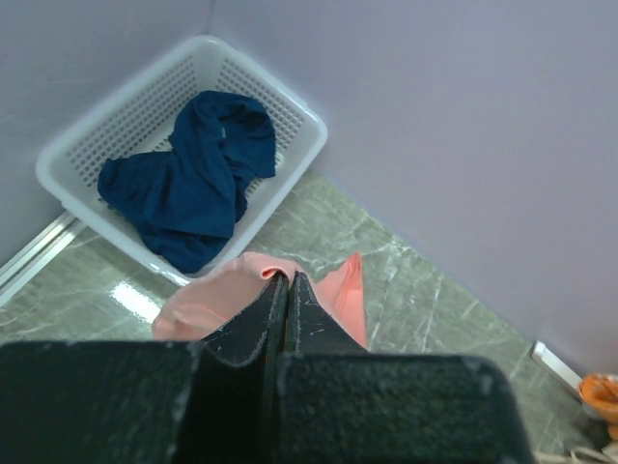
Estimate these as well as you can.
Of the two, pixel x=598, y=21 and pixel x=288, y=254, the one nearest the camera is pixel x=598, y=21.
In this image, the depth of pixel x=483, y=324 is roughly 0.731 m.
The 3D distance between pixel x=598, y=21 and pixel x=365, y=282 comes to 0.461 m.
